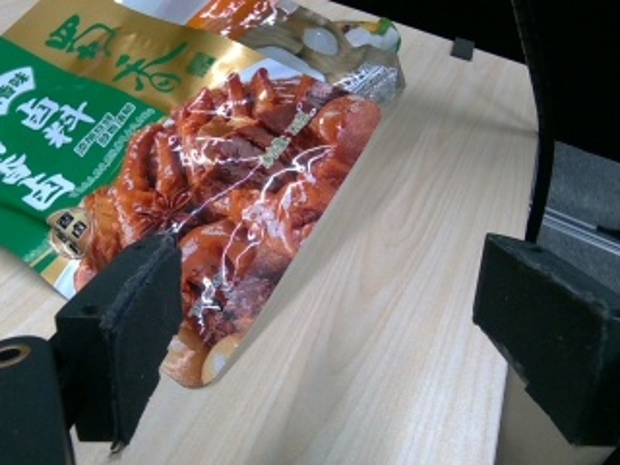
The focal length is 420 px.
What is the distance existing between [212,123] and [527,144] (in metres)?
0.243

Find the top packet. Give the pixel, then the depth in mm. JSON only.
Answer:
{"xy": [173, 165], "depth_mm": 201}

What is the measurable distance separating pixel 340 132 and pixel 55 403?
18.5 centimetres

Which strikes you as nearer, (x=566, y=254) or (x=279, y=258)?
(x=279, y=258)

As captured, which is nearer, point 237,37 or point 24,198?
point 24,198

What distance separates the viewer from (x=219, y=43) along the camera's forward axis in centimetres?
23.1

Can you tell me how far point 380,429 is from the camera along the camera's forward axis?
0.162 metres

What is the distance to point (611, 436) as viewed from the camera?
0.070 metres

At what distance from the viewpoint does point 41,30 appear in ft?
0.817

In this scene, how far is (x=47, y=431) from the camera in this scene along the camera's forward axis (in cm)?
4.7

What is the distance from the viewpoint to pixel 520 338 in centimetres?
8.6

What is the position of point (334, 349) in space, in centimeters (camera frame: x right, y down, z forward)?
(1.0, 5.0, 18.2)

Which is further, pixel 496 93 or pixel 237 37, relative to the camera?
pixel 496 93

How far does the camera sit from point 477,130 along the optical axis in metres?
0.326

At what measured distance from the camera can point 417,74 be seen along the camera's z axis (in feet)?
1.229

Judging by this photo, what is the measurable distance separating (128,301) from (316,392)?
0.116 m

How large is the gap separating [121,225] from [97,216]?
13 mm

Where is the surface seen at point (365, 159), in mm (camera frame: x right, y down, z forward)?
(36, -48, 278)
